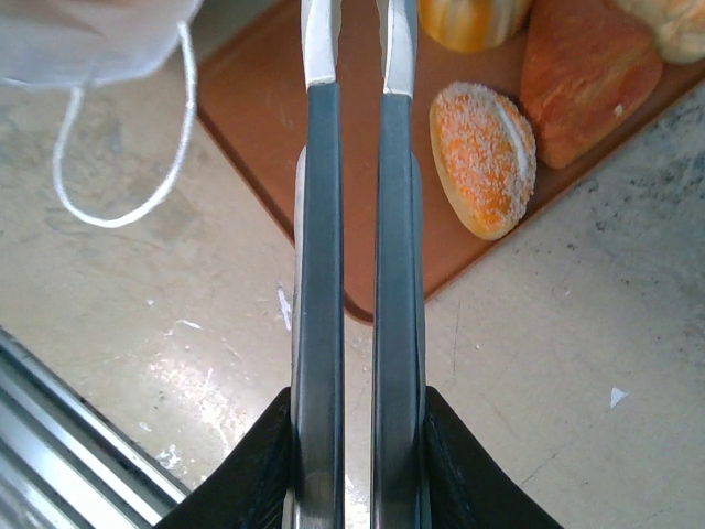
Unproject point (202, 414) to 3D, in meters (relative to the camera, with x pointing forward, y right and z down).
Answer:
(0.326, -0.114, 0.116)

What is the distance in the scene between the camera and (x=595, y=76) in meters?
0.28

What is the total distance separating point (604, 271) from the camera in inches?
12.07

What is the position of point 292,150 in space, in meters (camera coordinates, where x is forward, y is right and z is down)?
(0.345, -0.048, -0.089)

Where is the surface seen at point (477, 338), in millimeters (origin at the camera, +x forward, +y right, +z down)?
(310, 90, 55)

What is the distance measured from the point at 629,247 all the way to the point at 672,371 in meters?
0.09

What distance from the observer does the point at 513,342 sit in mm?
307

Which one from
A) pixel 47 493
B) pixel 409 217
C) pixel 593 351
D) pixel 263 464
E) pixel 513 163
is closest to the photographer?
pixel 263 464

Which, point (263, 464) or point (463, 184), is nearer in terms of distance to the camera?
point (263, 464)

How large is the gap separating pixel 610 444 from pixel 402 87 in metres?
0.30

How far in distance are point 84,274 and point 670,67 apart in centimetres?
48.6

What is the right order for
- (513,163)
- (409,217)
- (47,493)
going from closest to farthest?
(409,217)
(513,163)
(47,493)

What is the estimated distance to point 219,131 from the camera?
355mm

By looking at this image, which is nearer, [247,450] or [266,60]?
[247,450]

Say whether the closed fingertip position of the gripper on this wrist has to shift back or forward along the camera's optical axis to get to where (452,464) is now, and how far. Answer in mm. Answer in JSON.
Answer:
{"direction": "back", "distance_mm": 34}

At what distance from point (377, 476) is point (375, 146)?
29.4 cm

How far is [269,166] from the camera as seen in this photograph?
0.34 m

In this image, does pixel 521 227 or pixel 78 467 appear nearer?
pixel 521 227

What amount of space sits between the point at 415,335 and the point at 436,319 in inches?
9.58

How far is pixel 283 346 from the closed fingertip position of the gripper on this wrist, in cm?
23.8

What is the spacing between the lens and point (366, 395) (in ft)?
1.03

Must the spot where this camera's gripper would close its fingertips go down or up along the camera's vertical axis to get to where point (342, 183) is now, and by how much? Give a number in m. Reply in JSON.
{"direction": "up", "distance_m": 0.048}

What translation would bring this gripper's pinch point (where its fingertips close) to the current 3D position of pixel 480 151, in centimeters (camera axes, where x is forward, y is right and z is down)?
(17.8, 8.0, -10.3)

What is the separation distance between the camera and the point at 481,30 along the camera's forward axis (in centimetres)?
31.5

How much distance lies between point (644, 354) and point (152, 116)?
42.6cm

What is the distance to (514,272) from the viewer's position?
1.030ft

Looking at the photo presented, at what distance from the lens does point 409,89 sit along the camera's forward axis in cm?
9.8
